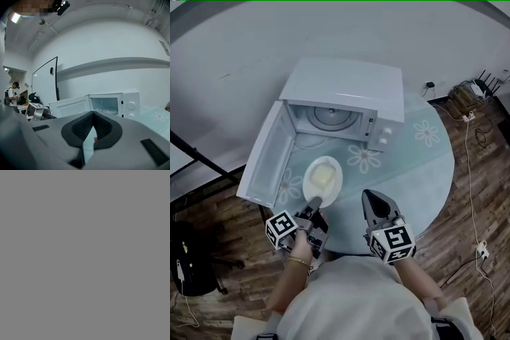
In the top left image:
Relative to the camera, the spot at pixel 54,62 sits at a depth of 33.3 inches.
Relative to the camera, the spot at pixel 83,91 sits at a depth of 37.2 inches.
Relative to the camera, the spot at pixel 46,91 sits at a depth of 34.0 inches.
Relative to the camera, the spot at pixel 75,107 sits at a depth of 16.9 inches.
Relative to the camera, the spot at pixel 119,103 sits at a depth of 11.1 inches.
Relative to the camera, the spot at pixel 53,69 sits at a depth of 32.5 inches.
